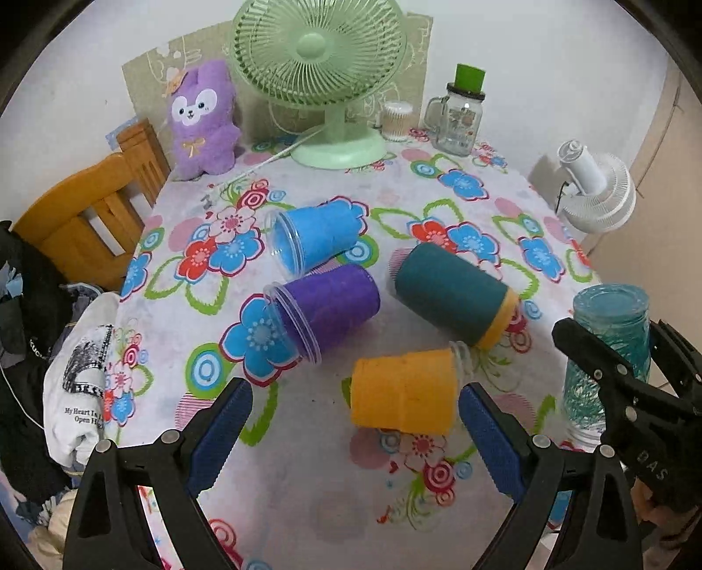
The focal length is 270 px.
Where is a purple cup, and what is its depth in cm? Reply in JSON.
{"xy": [318, 309], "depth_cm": 19.1}
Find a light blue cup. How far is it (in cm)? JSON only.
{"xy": [306, 238], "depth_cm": 23.4}
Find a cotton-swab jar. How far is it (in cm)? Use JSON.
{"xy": [395, 117], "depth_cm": 41.1}
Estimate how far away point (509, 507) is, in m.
0.16
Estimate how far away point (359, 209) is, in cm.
33.8
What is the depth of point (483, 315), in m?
0.20
